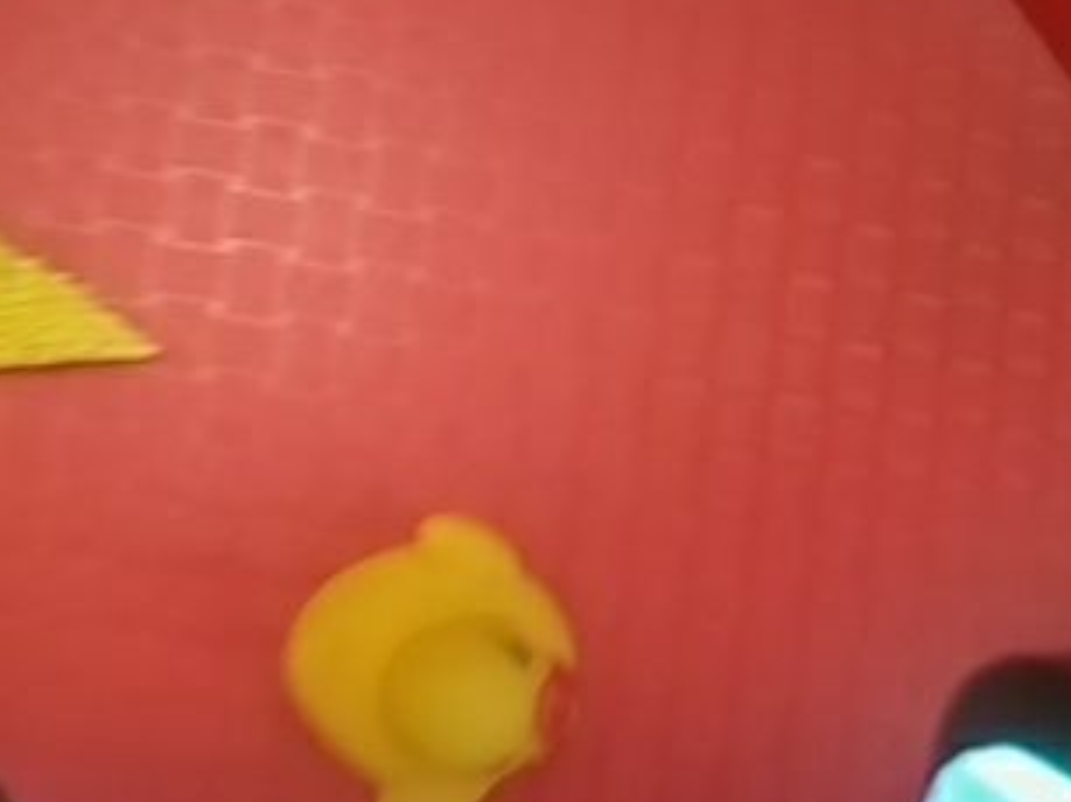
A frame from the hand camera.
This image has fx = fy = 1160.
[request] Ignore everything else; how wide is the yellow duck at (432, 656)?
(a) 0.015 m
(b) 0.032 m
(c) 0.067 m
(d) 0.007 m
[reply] b
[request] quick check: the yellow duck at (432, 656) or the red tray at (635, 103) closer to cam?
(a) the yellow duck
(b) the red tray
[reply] a
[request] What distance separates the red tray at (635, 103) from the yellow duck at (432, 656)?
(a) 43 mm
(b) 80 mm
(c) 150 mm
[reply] b
